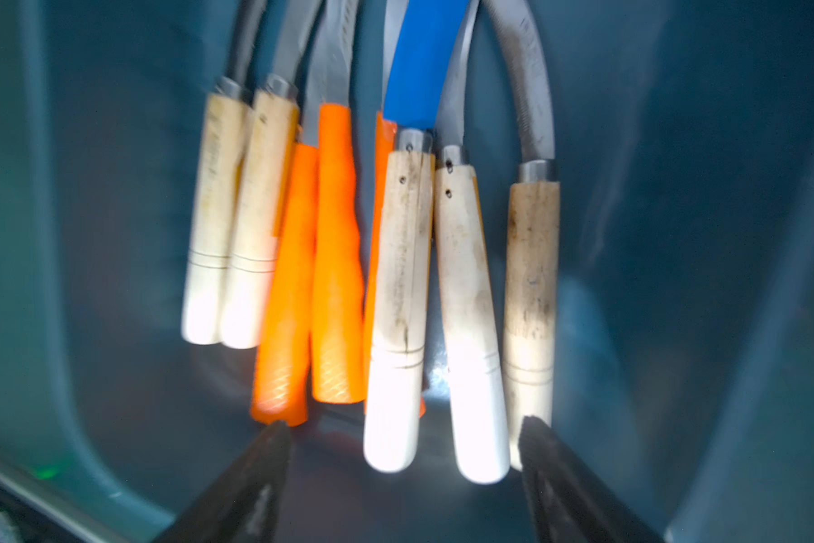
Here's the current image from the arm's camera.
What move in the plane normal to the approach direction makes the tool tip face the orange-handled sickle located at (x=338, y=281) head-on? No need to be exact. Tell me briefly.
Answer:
It needs 3 centimetres to the left and 1 centimetre up.
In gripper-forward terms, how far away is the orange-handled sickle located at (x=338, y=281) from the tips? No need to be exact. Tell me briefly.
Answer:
Estimated 8 centimetres.
